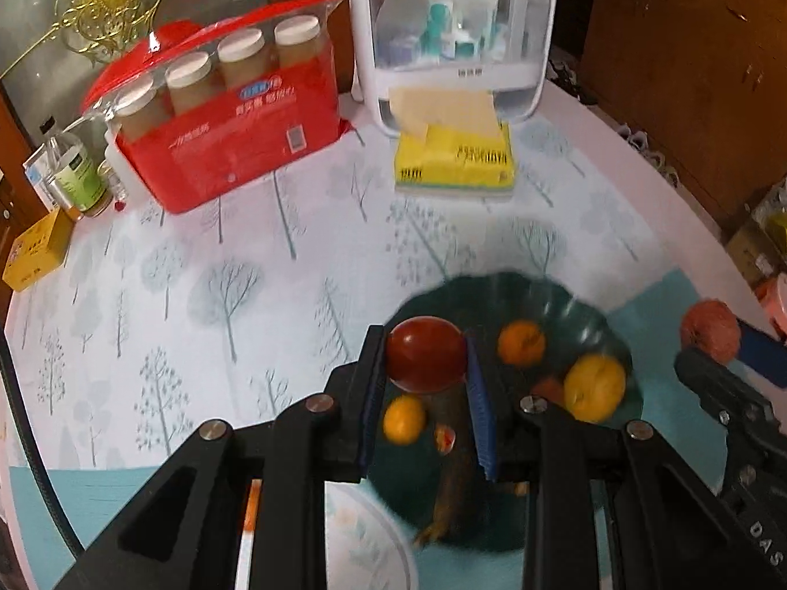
> When the small red tomato at 426,350 is moved to the yellow tissue pack at 455,144, is the motion up or down in the image?
up
> From where the camera sits, is the small red tomato at 426,350 farther or closer than the dark green wavy plate at 481,305?
closer
> What vertical direction in the picture is the yellow tissue pack at 455,144 from the dark green wavy plate at 481,305, up or down?
up
